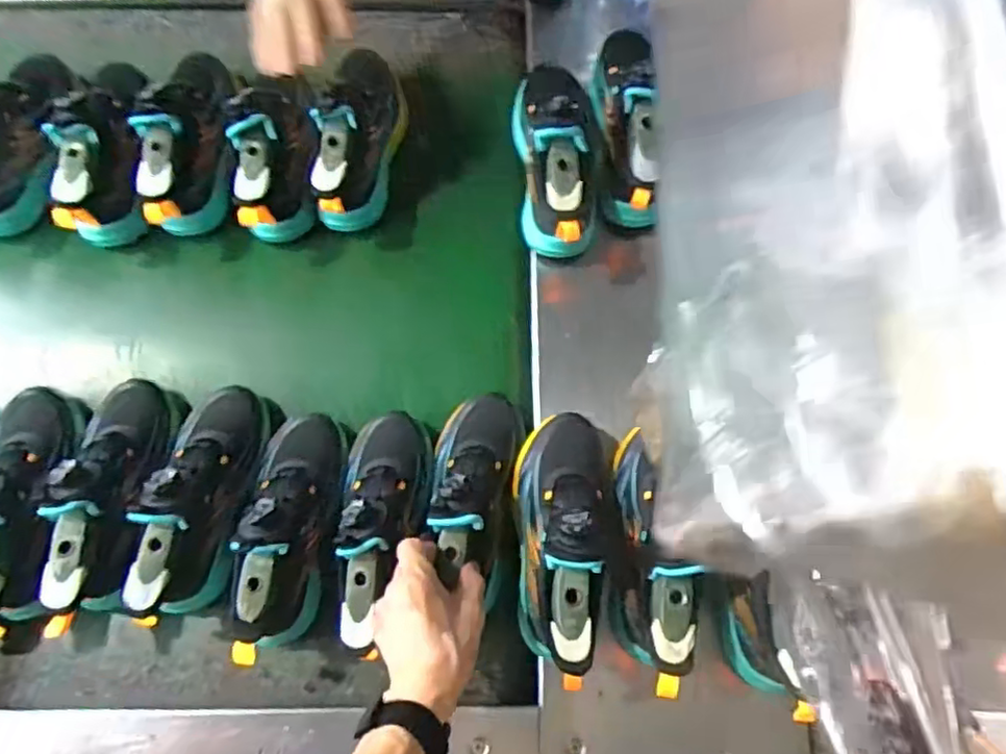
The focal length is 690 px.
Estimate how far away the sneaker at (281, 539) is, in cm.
63.3
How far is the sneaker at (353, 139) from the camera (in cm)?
75.5
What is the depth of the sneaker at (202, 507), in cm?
64.6
